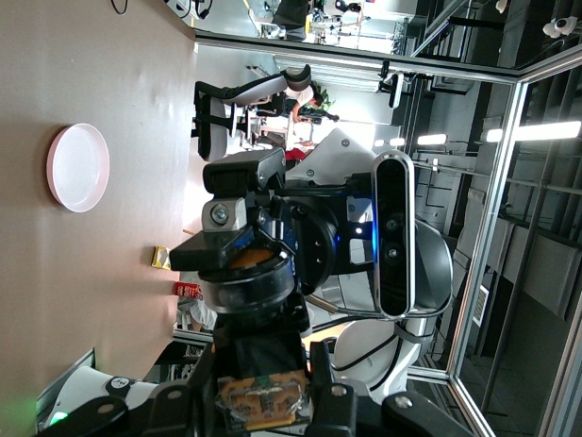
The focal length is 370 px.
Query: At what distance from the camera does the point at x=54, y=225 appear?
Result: 74.6 centimeters
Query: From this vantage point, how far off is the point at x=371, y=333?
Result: 65.3 centimeters
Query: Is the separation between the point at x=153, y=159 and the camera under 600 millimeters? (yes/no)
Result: No
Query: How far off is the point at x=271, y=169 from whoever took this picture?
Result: 17.0 centimeters
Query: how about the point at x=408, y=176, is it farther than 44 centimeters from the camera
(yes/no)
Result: No
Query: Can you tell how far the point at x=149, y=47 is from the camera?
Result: 105.6 centimeters
